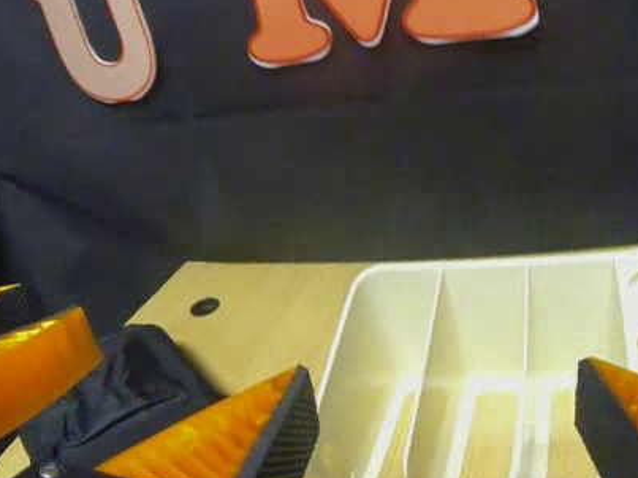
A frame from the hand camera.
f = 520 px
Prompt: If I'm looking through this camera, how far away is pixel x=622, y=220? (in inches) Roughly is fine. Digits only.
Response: 22

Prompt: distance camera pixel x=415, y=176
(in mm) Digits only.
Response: 636

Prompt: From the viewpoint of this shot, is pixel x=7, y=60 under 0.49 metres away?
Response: No

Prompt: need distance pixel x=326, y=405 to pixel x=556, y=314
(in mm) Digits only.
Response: 222

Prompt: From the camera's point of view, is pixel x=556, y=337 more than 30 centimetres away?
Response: Yes

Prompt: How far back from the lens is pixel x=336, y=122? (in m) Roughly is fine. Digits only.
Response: 0.62

